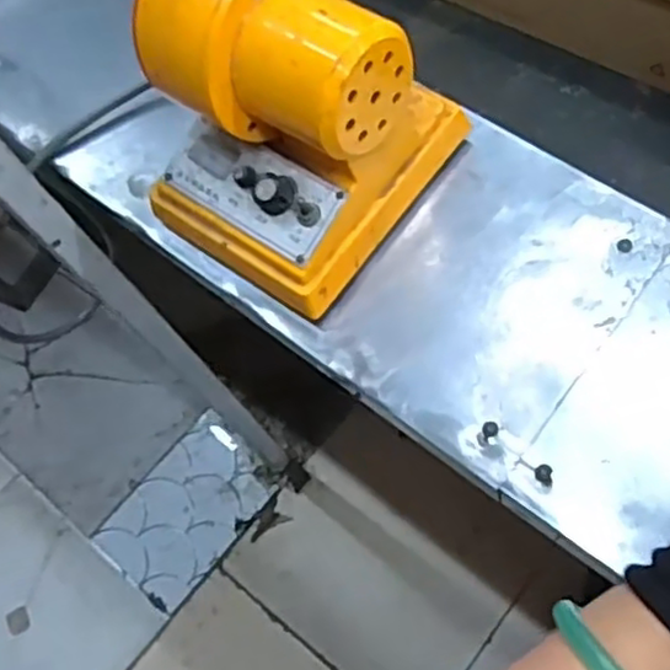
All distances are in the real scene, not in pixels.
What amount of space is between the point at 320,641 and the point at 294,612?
6.2 cm

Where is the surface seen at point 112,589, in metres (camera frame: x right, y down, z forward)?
(-0.342, 0.400, 1.359)

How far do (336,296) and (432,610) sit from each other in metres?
0.78

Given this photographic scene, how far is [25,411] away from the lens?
5.047 feet

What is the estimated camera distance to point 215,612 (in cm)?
130.5

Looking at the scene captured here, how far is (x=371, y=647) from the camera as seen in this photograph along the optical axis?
120.5 cm

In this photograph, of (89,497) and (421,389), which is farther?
(89,497)

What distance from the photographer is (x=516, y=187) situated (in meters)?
0.58

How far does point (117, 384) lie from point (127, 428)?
3.69 inches

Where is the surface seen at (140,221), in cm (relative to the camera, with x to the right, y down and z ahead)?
(-14.7, -8.9, 65.1)

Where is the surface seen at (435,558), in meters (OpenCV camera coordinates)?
(0.158, 0.343, 1.239)

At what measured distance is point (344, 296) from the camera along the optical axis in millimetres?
574

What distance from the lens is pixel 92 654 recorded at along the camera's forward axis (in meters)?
1.33

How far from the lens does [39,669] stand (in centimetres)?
133.5

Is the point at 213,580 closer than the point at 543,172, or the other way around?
the point at 543,172

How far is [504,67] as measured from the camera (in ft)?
2.16

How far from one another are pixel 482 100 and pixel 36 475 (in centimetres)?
112.4

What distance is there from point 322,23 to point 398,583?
3.129ft

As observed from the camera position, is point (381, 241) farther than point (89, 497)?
No

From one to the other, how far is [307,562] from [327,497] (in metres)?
0.10

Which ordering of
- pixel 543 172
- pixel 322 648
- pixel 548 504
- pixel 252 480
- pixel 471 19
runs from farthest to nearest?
pixel 252 480, pixel 322 648, pixel 471 19, pixel 543 172, pixel 548 504

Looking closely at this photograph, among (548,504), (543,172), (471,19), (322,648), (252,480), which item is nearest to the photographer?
(548,504)

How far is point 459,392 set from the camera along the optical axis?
536 mm
